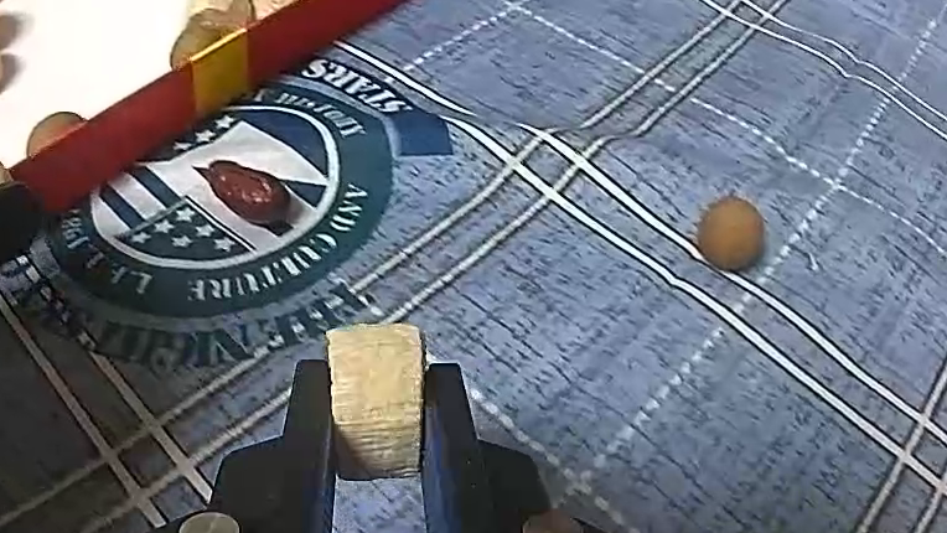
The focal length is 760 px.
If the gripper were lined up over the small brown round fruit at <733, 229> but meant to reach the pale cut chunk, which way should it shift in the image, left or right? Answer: left
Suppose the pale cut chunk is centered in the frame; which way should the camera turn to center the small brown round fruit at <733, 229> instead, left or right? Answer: right
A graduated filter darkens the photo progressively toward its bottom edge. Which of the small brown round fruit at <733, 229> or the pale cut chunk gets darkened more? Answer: the pale cut chunk
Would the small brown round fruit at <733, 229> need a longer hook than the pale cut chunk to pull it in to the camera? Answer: yes
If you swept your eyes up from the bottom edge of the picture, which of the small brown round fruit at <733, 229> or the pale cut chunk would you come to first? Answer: the pale cut chunk
